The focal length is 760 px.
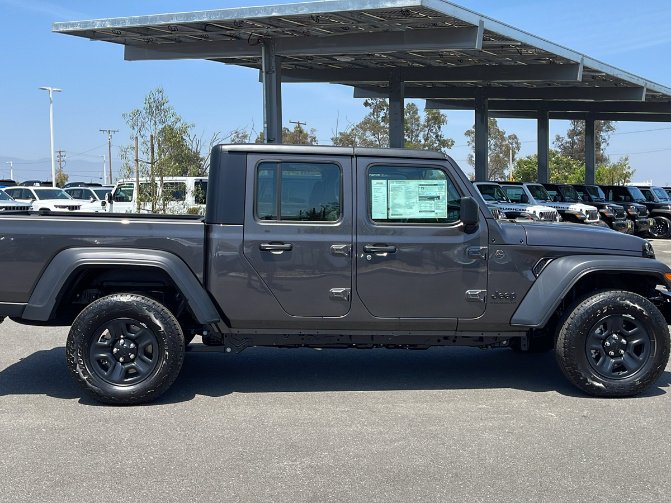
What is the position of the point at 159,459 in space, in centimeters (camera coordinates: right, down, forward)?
(-107, 127, 463)

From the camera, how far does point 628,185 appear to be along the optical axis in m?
28.1

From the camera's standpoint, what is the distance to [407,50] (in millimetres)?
20481

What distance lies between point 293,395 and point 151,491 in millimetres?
2036

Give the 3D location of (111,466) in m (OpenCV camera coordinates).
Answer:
(-1.33, 1.28, 4.51)

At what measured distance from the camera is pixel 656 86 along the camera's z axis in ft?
97.6

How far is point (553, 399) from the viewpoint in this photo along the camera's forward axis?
6.03m

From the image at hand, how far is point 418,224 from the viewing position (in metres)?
5.94

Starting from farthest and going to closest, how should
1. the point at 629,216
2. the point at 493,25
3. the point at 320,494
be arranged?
the point at 629,216
the point at 493,25
the point at 320,494

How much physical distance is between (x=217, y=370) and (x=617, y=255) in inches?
140

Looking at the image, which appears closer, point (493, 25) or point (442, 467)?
point (442, 467)

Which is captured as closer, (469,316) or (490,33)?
(469,316)

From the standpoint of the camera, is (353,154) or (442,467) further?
(353,154)

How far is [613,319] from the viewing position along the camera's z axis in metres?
6.01

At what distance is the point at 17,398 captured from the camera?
596 cm

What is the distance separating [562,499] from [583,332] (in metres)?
2.10

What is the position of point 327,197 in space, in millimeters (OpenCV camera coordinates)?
(-59, -424, 5945)

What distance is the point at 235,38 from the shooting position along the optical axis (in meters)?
21.5

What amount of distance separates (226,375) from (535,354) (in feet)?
10.3

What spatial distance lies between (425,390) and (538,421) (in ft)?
3.52

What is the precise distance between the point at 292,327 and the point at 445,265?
1279mm

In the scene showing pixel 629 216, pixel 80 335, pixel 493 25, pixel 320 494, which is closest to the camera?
pixel 320 494

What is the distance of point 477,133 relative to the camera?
32739 mm
